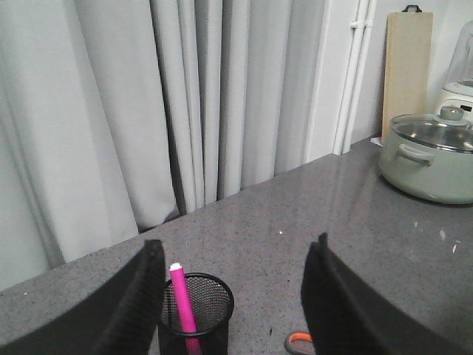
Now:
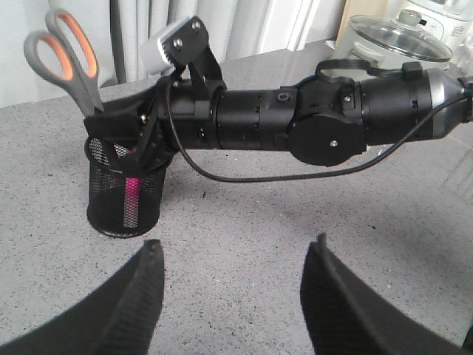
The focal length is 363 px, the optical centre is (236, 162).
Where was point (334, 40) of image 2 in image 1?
[379, 136]
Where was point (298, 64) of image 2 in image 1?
[346, 168]
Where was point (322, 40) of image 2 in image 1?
[367, 138]
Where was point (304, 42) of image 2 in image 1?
[349, 143]
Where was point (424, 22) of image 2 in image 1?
[469, 108]
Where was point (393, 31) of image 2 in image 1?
[438, 124]
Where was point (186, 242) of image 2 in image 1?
out of view
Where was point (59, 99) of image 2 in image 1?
[129, 241]
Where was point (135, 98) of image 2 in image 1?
hidden
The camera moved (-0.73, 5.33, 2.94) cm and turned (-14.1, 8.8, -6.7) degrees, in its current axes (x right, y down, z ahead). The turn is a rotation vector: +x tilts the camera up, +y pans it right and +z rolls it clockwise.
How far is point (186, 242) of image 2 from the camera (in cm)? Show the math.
Same point in image 1: out of view, so can't triangulate
Estimated depth ≈ 42.7 cm
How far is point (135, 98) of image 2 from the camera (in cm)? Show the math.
Same point in image 1: hidden, so can't triangulate
Estimated depth ≈ 34.7 cm
